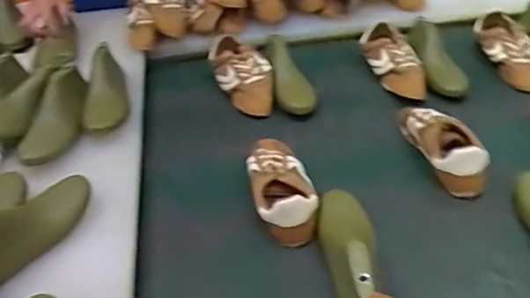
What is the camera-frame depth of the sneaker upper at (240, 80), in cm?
114.3
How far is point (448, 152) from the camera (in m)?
0.927
